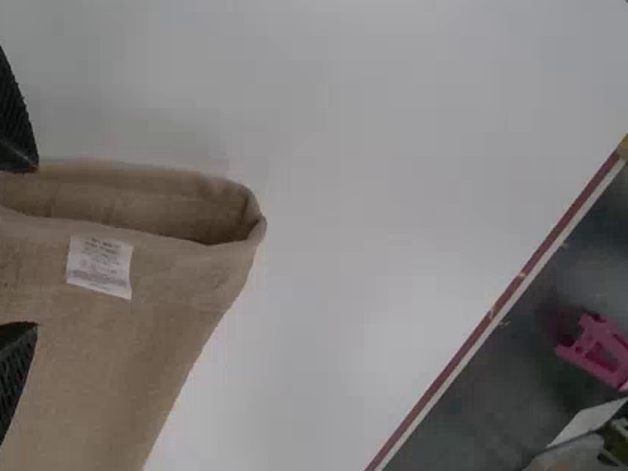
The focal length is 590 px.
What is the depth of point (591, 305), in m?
3.87
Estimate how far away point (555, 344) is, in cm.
396.0
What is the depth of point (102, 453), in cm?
36.7
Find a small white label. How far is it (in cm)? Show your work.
Pixel: (99, 263)
Opposite edges: (68, 262), (128, 270)
Apparent size = √((128 − 68)² + (270 − 262)²) = 61 px
Actual size ≈ 2.6 cm
Depth = focal length × actual size / apparent size = 590 × 2.6 / 61 = 25.1 cm
